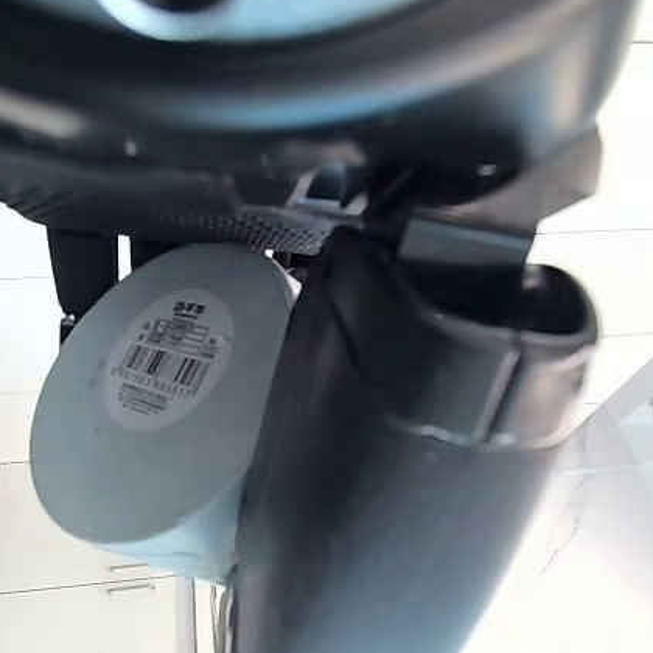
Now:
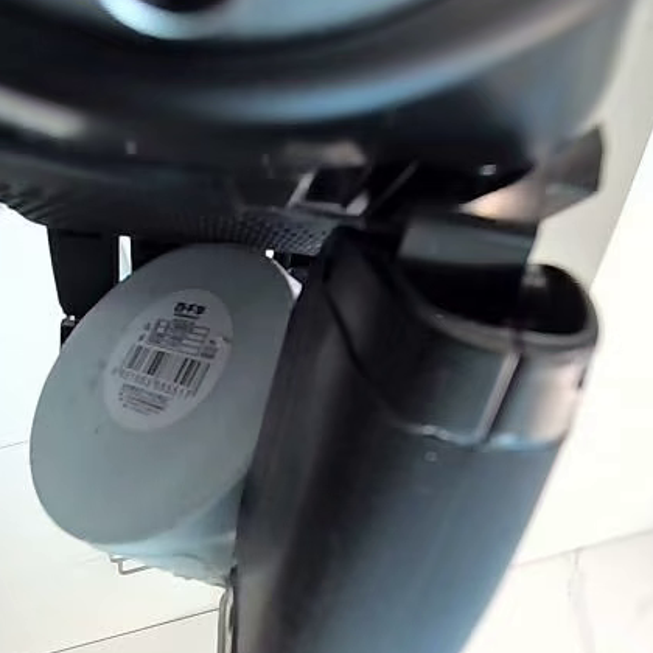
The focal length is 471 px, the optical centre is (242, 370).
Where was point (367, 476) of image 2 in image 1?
on the gripper
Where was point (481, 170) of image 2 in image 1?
on the gripper
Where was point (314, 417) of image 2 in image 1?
on the gripper
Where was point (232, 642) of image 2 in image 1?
on the gripper
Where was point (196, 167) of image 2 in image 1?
on the gripper
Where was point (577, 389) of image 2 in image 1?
on the gripper
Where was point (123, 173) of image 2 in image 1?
on the gripper
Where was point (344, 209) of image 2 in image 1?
on the gripper
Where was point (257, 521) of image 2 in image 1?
on the gripper
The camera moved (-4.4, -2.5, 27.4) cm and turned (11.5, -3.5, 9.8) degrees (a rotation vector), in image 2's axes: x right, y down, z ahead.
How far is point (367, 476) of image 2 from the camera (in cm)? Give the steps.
Match in image 1: it moves with the camera, so can't triangulate
Depth by eye ≈ 5.9 cm
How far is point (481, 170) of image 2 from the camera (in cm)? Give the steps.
Match in image 1: it moves with the camera, so can't triangulate
Depth by eye ≈ 5.7 cm
